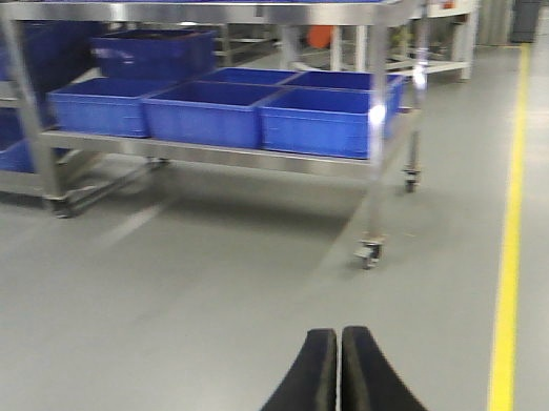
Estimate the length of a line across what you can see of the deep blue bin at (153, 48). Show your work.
Actual span ≈ 21.4 cm
Edges: (153, 31), (153, 78)
Span in pixels = 78 − 31 = 47 px
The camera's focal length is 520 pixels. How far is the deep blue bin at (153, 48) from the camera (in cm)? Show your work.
Depth = focal length × actual span ÷ span in pixels = 520 × 21.4 ÷ 47 = 236.8 cm
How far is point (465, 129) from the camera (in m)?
3.309
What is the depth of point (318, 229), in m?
2.202
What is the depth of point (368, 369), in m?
0.097
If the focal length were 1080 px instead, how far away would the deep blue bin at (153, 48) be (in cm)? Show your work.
Depth = focal length × actual span ÷ span in pixels = 1080 × 21.4 ÷ 47 = 491.7 cm
